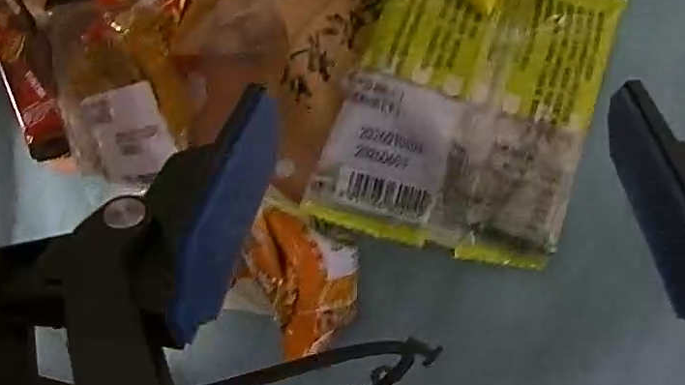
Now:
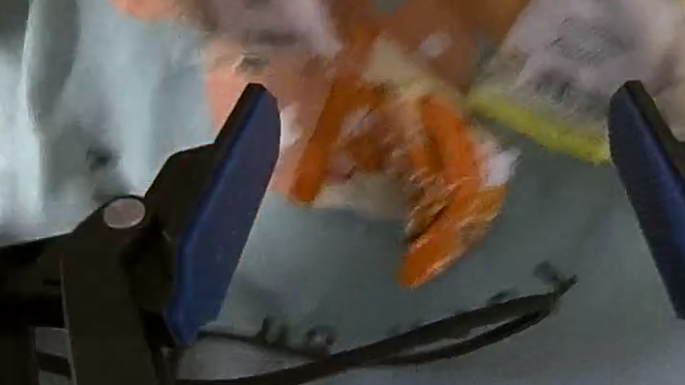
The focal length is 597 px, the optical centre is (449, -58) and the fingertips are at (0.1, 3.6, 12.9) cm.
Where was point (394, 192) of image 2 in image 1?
[259, 290]
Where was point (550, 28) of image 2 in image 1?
[353, 141]
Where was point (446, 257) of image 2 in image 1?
[319, 339]
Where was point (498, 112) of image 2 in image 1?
[327, 217]
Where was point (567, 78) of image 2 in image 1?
[377, 181]
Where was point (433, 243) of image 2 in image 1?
[300, 329]
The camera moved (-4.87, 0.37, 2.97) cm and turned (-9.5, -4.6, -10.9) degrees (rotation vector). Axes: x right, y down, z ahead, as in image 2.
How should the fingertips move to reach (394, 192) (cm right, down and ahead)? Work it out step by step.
In image 1: (259, 290)
Lens distortion: too large to triangulate
Depth by eye: about 15.5 cm
Right of the camera: about -1.5 cm
Down from the camera: about 7.0 cm
From the fingertips = (right, down, depth) - fingertips = (-1.5, 7.0, 15.5) - (0.1, 3.6, 12.9) = (-1.6, 3.4, 2.6) cm
Would closing now pinch that exact spot? no
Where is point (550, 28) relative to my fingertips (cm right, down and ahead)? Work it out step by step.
In image 1: (353, 141)
Lens distortion: small
Corrected for the turn = (353, 141) rotated by (9.5, 4.6, 10.9) degrees = (379, 19)
Shift in x = 379 - 550 = -171 px
Pixels from centre = 379 - 449 = -70 px
Depth = (focal length * move right - pixels from centre * move ahead) / shift = (597 * (-4.87) - (-70) * 2.97) / (-171) = (-2907.39 - (-207.9)) / (-171) = -2699.49 / (-171) = 15.8 cm
Right of the camera = (x - centre x) * depth / focal length = (550 - 449) * 15.8 / 597 = 2.7 cm
Down from the camera = (y - centre y) * depth / focal length = (28 - (-58)) * 15.8 / 597 = 2.3 cm
From the fingertips = (right, down, depth) - fingertips = (2.7, 2.3, 15.8) - (0.1, 3.6, 12.9) = (2.6, -1.3, 2.9) cm
Would closing now pinch that exact spot? no
